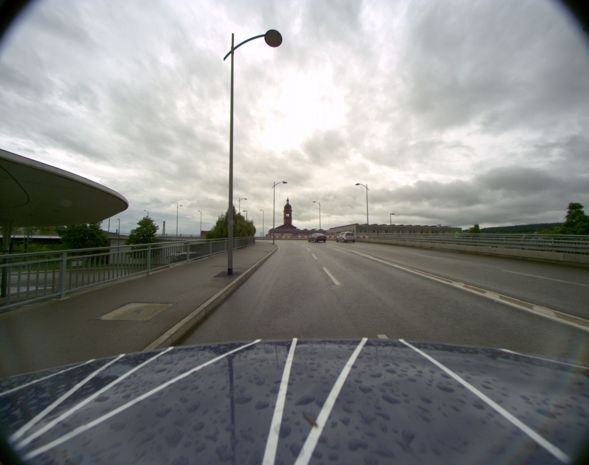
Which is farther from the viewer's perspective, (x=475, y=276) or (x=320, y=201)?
(x=320, y=201)

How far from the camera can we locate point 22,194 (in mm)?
9177

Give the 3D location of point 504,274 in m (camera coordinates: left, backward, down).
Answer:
(-7.82, -7.75, 1.48)

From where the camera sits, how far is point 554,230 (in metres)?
11.2

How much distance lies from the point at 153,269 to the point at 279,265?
17.6 ft

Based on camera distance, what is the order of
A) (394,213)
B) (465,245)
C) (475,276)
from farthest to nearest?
(394,213) > (465,245) > (475,276)

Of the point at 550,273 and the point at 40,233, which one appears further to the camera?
the point at 40,233

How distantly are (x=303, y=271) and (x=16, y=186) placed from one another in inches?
488

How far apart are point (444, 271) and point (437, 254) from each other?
6708 mm

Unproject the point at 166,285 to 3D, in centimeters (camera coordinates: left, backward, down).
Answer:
(378, -604, 147)

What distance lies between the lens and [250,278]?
782 centimetres

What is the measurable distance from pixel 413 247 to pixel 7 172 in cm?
2451

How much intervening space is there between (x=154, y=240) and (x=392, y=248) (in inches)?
1929

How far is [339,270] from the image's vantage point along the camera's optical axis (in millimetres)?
8977

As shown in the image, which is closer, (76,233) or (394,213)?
(394,213)

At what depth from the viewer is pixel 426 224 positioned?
7726cm

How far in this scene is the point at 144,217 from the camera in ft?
150

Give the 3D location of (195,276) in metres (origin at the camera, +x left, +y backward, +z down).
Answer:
(3.55, -7.36, 1.47)

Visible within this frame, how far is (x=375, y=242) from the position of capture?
1059 inches

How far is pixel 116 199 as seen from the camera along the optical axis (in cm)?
1273

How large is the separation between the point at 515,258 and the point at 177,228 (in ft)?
186

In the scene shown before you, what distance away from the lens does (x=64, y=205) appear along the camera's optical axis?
1175 cm

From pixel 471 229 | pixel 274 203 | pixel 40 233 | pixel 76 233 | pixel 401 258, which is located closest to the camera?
pixel 401 258
